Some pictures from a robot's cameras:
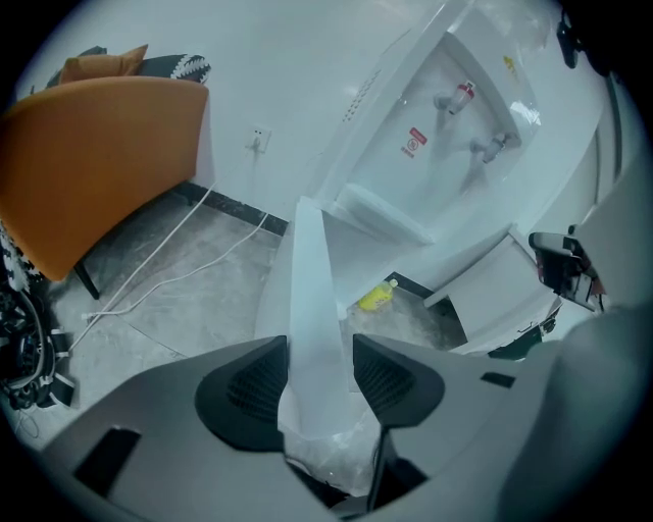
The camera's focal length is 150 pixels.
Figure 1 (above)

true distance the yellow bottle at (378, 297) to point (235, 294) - 0.560 metres.
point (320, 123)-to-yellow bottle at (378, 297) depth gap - 0.234 metres.
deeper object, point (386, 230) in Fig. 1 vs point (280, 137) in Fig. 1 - Point (280, 137) in Fig. 1.
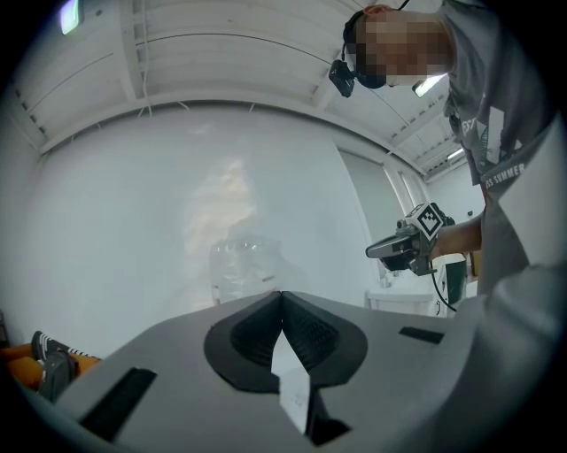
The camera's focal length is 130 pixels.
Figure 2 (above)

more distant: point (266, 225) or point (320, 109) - Point (320, 109).
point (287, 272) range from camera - 0.715 metres.
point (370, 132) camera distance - 1.407 metres.
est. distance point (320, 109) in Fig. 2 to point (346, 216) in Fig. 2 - 1.108 metres.
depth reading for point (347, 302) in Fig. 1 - 0.570 metres.
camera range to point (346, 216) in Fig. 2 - 0.987 metres.
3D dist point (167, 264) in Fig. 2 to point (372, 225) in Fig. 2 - 1.675 metres.
